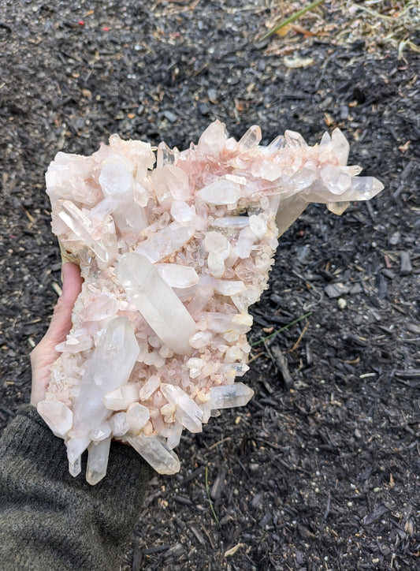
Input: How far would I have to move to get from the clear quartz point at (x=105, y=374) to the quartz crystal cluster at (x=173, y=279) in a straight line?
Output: approx. 79 mm
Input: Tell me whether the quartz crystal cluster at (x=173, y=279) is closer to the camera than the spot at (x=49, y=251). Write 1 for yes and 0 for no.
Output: 1
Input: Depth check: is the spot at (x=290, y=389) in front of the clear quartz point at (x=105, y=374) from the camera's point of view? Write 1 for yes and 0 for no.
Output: 0
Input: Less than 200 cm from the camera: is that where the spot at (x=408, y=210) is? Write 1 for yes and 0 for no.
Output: 1
